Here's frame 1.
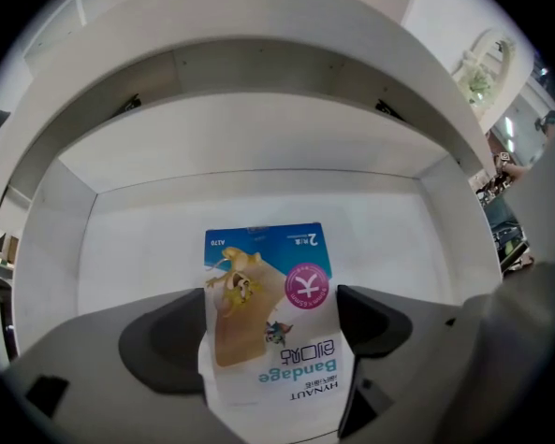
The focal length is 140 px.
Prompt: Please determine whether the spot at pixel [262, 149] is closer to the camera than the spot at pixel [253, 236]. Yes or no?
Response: no

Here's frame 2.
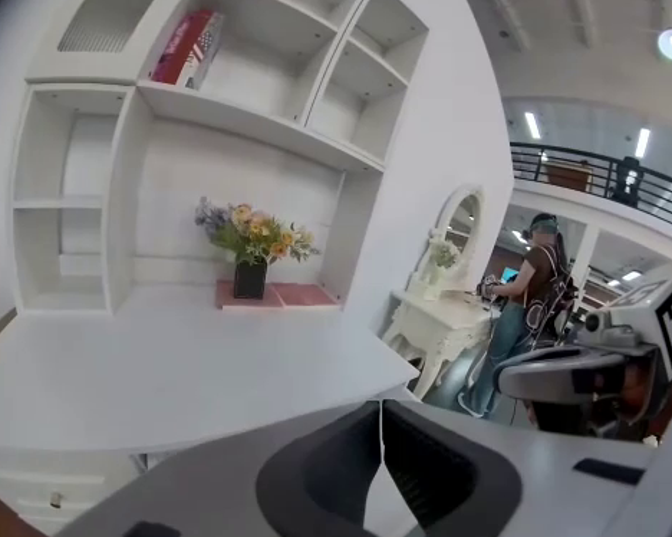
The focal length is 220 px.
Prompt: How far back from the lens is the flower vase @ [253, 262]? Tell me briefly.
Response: Somewhere near 0.601 metres.

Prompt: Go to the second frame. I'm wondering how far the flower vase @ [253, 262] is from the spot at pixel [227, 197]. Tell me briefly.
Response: Just about 0.270 metres.

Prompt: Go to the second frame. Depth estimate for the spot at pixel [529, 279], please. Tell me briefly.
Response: About 1.062 metres from the camera.

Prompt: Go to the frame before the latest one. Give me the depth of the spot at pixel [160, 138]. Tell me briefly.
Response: Close to 0.088 metres.

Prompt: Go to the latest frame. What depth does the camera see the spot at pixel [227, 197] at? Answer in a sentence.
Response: It's about 0.698 metres away.

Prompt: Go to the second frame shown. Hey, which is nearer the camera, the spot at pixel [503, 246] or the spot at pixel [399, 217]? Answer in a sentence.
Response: The spot at pixel [399, 217] is closer to the camera.

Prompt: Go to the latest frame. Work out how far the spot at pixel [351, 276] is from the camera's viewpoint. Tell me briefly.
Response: Roughly 0.770 metres.

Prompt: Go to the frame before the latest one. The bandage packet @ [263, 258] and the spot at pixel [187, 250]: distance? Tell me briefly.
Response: 0.065 metres or so.

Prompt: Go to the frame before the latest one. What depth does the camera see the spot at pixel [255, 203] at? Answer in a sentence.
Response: The camera is 0.126 metres from the spot at pixel [255, 203].

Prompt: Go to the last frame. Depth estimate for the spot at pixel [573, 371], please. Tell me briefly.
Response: Somewhere near 0.078 metres.

